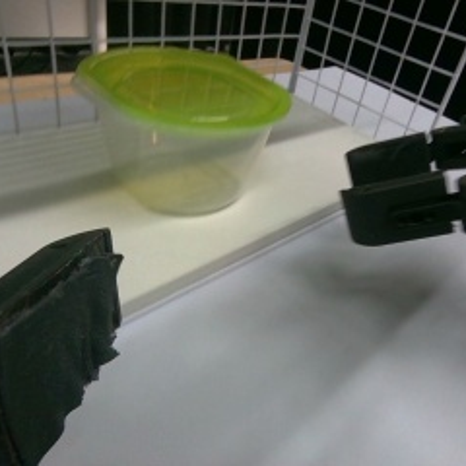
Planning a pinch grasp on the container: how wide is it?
0.095 m
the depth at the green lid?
0.250 m
